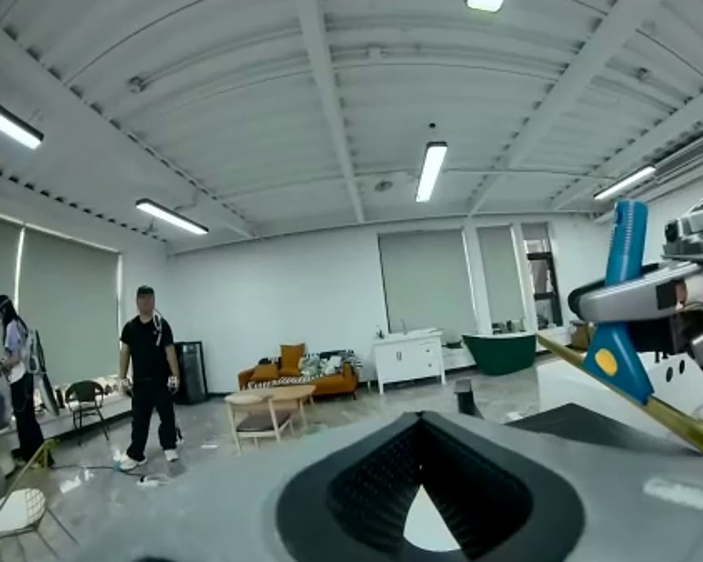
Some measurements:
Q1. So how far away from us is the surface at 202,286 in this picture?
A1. 4.42 m

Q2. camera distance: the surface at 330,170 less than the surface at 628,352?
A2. no

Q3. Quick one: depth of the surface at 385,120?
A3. 2.11 m

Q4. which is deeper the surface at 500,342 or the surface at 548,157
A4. the surface at 500,342

